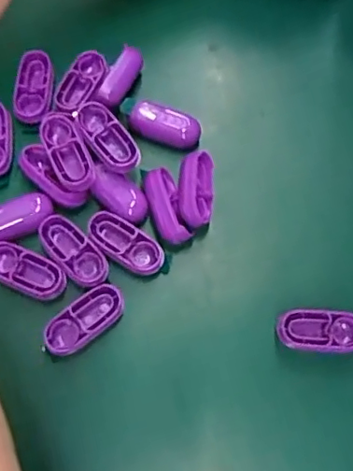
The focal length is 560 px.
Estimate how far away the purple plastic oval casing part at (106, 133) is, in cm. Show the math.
Edge pixels: (82, 105), (132, 169)
Physical size: about 3.4 cm
Apparent size = sqrt((132 - 82)^2 + (169 - 105)^2) = 81 px
Depth = focal length * physical size / apparent size = 560 * 3.4 / 81 = 23.5 cm
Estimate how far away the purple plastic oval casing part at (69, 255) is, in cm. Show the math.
Edge pixels: (43, 220), (102, 283)
Physical size: about 3.5 cm
Apparent size = sqrt((102 - 43)^2 + (283 - 220)^2) = 86 px
Depth = focal length * physical size / apparent size = 560 * 3.5 / 86 = 22.8 cm
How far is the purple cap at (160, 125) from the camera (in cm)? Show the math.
Edge pixels: (128, 114), (200, 138)
Physical size: about 3.4 cm
Apparent size = sqrt((200 - 128)^2 + (138 - 114)^2) = 76 px
Depth = focal length * physical size / apparent size = 560 * 3.4 / 76 = 25.1 cm
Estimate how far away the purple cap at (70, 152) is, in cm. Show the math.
Edge pixels: (50, 112), (84, 191)
Physical size: about 3.6 cm
Apparent size = sqrt((84 - 50)^2 + (191 - 112)^2) = 86 px
Depth = focal length * physical size / apparent size = 560 * 3.6 / 86 = 23.4 cm
